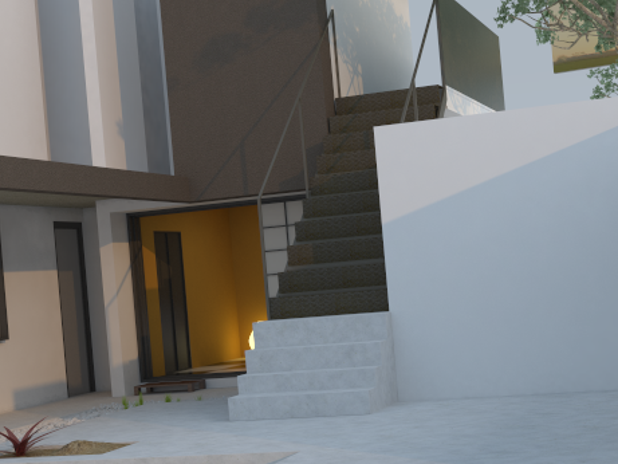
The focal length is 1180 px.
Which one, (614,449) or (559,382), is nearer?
(614,449)

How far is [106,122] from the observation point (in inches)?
529

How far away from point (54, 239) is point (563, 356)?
6.78 meters

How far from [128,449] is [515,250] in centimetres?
334

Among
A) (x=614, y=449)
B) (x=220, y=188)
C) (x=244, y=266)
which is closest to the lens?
(x=614, y=449)

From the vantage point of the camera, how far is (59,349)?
44.6 feet

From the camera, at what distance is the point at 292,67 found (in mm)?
12212

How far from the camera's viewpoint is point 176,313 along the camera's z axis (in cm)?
1459

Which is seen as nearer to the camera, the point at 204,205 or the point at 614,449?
the point at 614,449

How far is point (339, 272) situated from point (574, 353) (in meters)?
2.20

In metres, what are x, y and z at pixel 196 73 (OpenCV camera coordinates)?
(-1.17, -1.66, 12.59)

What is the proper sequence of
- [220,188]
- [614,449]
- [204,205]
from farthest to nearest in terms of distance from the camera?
[204,205], [220,188], [614,449]

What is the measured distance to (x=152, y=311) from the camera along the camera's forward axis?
14.0 metres

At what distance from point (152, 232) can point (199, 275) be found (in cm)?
127

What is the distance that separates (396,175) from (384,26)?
5.21 metres

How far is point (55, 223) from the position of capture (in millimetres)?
13833

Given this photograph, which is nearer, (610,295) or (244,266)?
(610,295)

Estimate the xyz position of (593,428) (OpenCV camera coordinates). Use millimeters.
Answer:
(1724, 1192, 7054)

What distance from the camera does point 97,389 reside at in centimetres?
1428

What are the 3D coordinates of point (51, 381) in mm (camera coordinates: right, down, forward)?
(-2855, 1669, 13378)

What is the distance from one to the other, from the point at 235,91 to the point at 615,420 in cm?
636

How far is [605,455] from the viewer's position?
19.9ft

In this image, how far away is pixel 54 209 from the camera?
45.2 ft
